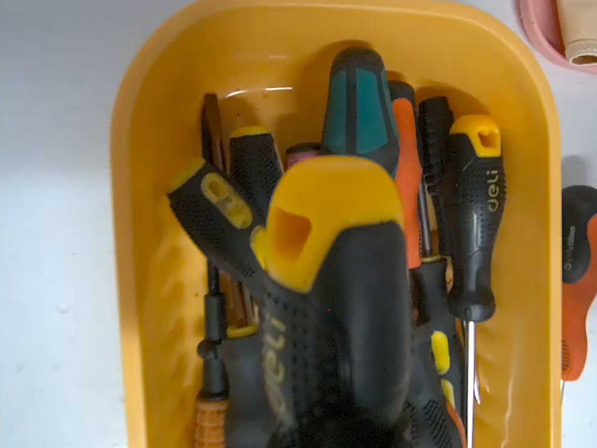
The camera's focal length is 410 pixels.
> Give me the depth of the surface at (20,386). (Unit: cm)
19.3 centimetres.
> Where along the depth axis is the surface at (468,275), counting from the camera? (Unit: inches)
Maybe 7.0 inches.
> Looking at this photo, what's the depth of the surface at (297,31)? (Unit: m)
Around 0.151 metres.
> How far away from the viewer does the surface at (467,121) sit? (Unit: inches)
It's roughly 6.8 inches from the lens.
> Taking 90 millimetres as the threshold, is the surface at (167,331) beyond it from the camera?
yep
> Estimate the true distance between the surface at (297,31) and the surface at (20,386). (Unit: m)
Roughly 0.185 metres.
